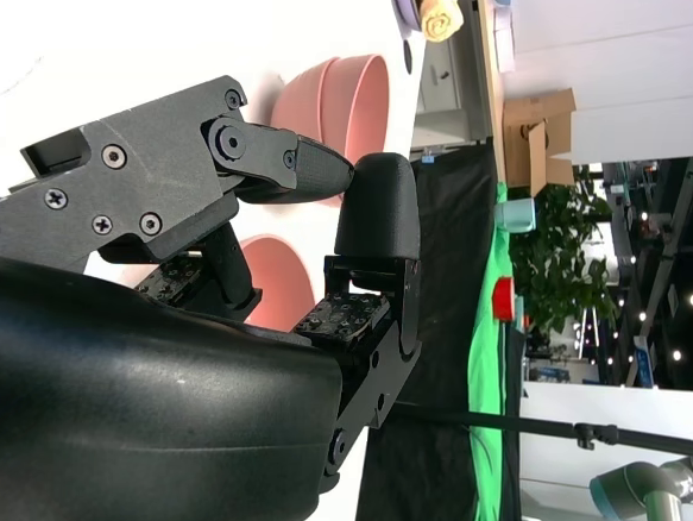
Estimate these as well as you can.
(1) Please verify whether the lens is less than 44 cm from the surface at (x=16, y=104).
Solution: yes
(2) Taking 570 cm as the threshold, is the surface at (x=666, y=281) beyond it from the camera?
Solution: no
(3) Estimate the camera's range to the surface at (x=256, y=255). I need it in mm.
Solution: roughly 278 mm
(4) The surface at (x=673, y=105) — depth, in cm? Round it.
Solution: roughly 204 cm
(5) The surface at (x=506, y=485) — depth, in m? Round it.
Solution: roughly 1.01 m
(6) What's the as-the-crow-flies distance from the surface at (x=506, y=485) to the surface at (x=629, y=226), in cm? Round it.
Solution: roughly 441 cm
